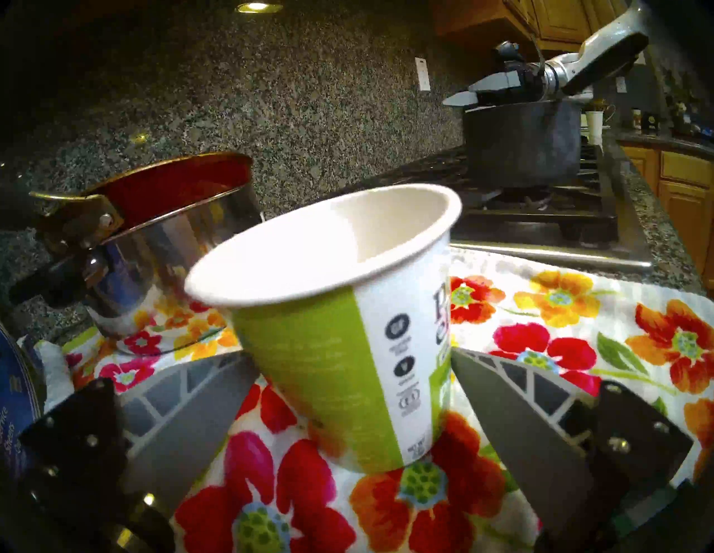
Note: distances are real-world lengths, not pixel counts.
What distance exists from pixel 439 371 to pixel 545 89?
1.839 feet

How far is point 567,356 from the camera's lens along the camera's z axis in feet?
0.410

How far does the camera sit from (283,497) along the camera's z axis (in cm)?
9.5

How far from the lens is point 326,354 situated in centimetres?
6.1

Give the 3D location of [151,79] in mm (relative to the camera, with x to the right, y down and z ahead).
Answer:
(-321, -311, 337)

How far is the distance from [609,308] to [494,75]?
1.331ft

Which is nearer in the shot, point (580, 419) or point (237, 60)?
point (580, 419)

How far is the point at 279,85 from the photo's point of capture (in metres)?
0.501

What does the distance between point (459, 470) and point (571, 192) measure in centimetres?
31.1

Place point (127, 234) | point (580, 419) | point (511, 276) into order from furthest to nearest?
point (511, 276)
point (127, 234)
point (580, 419)

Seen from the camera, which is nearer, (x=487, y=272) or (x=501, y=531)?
(x=501, y=531)

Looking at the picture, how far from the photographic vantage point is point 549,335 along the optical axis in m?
0.141

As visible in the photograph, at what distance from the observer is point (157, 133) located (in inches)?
14.47

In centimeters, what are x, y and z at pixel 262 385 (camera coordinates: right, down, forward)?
(-5.6, 6.4, 15.5)

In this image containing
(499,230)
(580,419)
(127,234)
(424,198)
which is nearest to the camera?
(580,419)

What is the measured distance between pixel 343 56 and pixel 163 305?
71.1 centimetres

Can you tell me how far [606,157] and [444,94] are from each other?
0.670 meters

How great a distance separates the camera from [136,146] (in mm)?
349

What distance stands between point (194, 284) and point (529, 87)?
1.766 feet

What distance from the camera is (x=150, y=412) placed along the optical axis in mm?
57

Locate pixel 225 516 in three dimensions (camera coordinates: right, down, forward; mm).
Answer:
(-52, 95, 89)

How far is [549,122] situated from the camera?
25.3 cm
